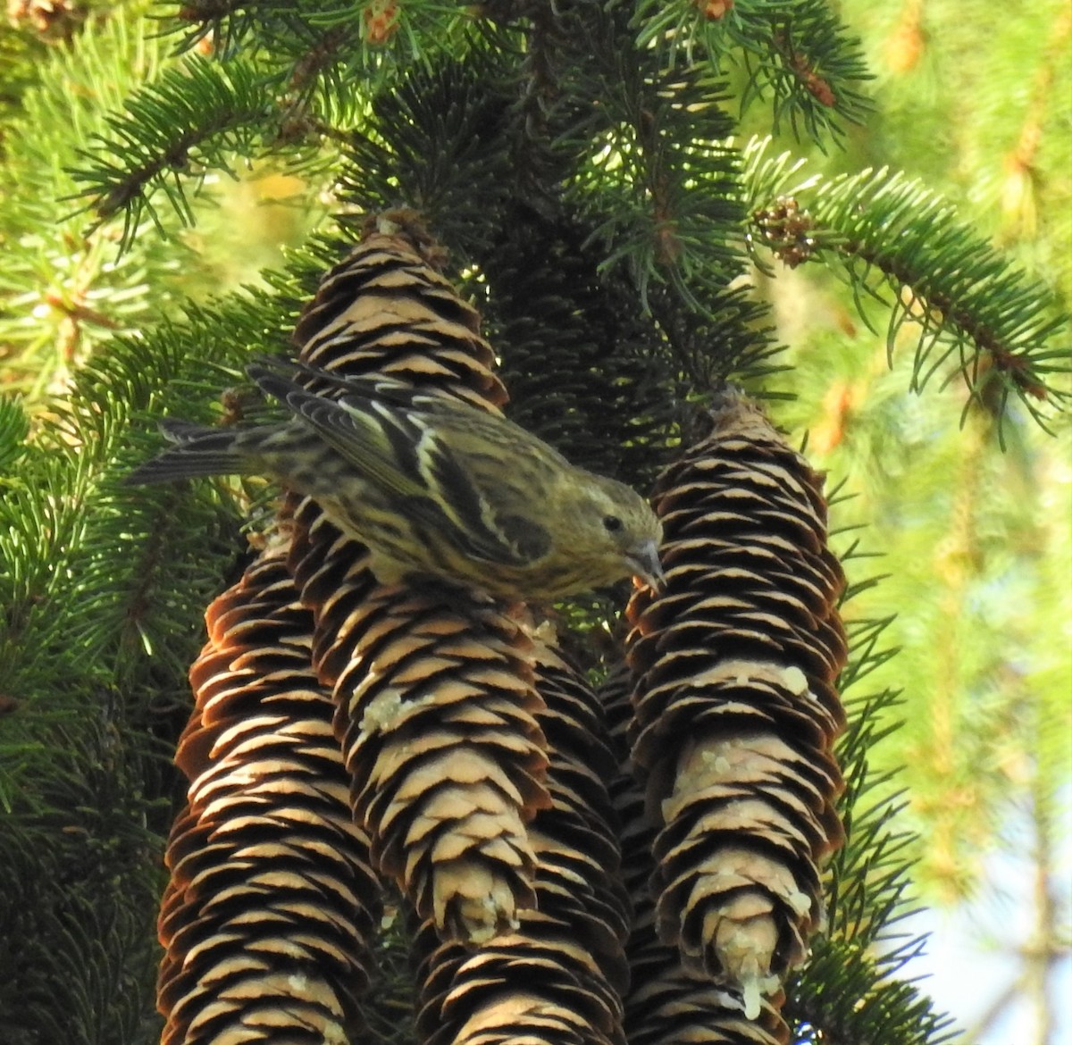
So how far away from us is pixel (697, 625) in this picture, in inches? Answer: approximately 20.7 in
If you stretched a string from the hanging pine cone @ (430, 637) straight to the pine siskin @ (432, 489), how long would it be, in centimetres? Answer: approximately 11.6 cm
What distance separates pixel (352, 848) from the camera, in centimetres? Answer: approximately 50.6 cm
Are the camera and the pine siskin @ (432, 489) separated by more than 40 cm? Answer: yes
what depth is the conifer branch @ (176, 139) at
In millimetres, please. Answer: approximately 570 mm
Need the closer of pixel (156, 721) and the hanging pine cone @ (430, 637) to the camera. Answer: the hanging pine cone @ (430, 637)
